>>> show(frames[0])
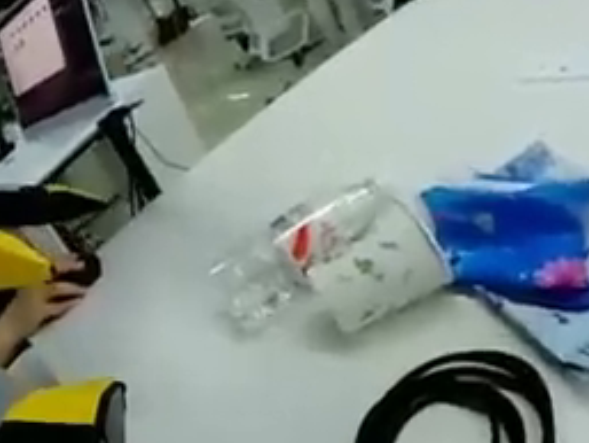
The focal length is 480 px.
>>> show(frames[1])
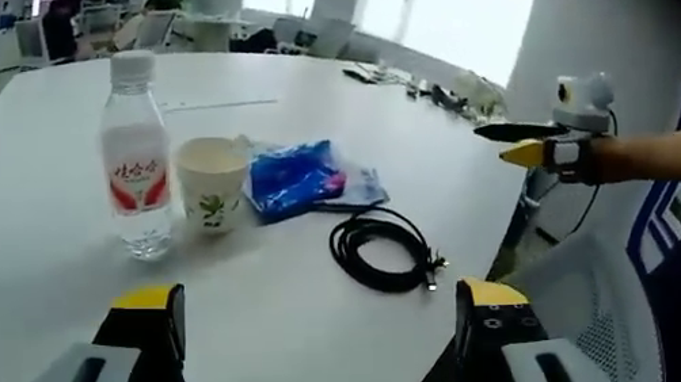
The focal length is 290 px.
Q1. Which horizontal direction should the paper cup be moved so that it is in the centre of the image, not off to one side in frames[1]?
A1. Right

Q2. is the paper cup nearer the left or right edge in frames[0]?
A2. Right

